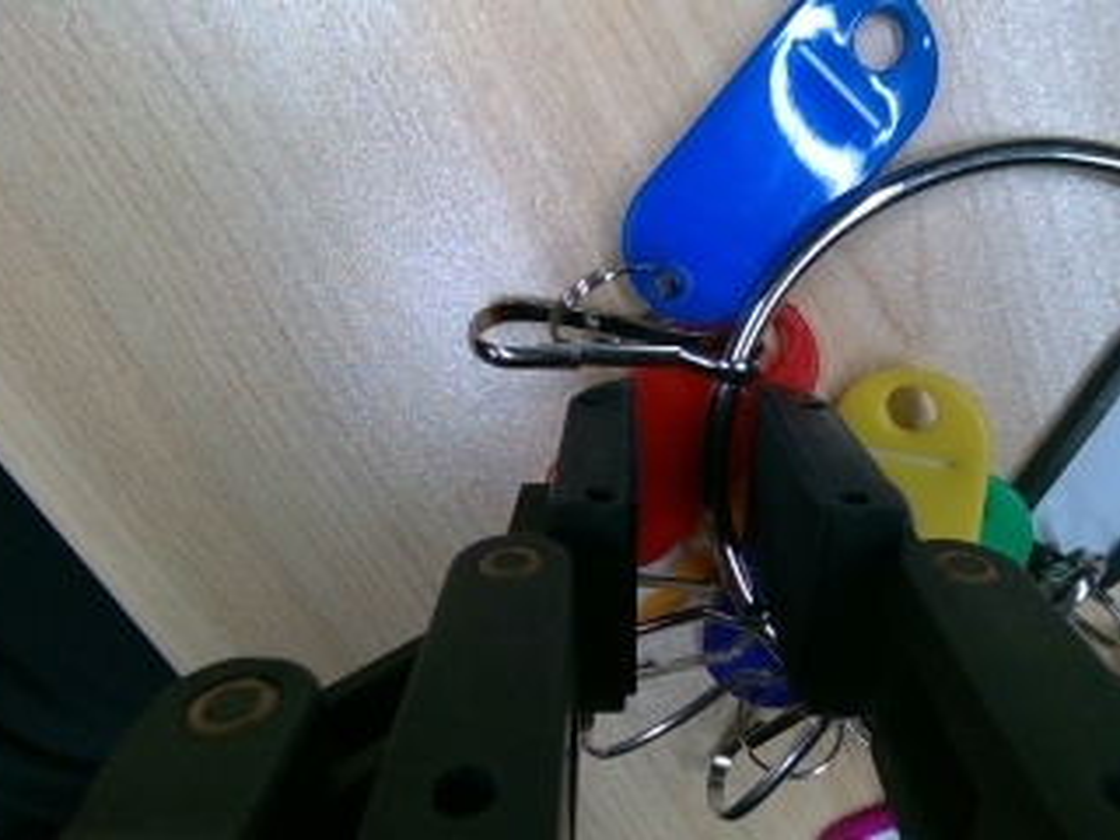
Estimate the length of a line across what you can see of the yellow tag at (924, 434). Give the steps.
Real span ≈ 2.4 cm
Opposite edges: (885, 373), (982, 523)
Apparent span = √((982 − 885)² + (523 − 373)²) = 179 px
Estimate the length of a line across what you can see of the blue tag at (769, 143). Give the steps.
Real span ≈ 2.0 cm
Opposite edges: (715, 98), (842, 204)
Apparent span = √((842 − 715)² + (204 − 98)²) = 165 px
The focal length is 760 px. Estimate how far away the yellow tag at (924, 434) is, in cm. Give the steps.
Distance = focal length × real span ÷ apparent span = 760 × 2.4 ÷ 179 = 10.2 cm
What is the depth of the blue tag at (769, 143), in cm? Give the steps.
Distance = focal length × real span ÷ apparent span = 760 × 2.0 ÷ 165 = 9.2 cm
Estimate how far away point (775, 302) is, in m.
0.10
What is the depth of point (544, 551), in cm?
7.0
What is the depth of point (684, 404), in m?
0.10
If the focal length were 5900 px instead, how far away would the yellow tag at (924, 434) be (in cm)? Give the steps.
Distance = focal length × real span ÷ apparent span = 5900 × 2.4 ÷ 179 = 79.1 cm
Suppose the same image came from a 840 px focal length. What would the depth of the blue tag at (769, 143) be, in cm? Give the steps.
Distance = focal length × real span ÷ apparent span = 840 × 2.0 ÷ 165 = 10.2 cm
